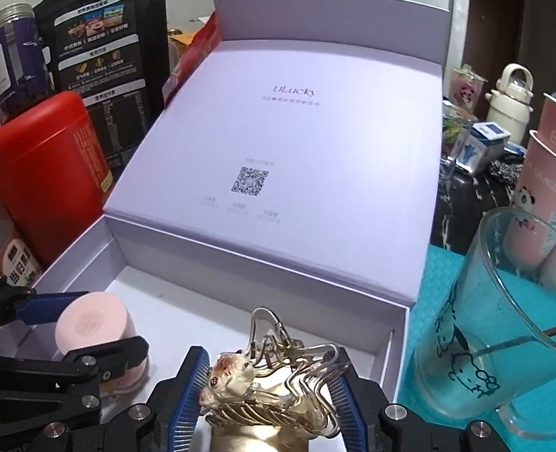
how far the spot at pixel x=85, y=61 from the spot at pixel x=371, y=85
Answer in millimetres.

Roughly 260 mm

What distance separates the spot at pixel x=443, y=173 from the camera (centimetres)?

Roughly 36.7 cm

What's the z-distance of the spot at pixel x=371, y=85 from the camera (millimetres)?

Roughly 207 mm

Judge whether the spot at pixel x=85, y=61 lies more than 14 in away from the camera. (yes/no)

No

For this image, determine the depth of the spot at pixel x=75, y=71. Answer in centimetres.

Roughly 21.6 cm

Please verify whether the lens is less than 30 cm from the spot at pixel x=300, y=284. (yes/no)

Yes

